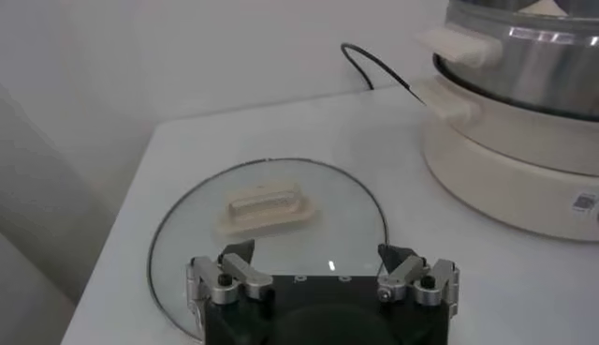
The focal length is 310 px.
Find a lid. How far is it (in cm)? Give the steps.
Position in the image: (290, 202)
Edges: (148, 273), (374, 197)
Apparent size = √((374 − 148)² + (273 − 197)²) = 238 px
Real size ≈ 28.1 cm
Distance = focal length × real size / apparent size = 310 × 28.1 / 238 = 36.6 cm
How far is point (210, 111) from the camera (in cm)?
63.0
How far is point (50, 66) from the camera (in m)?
0.529
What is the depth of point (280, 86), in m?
0.624
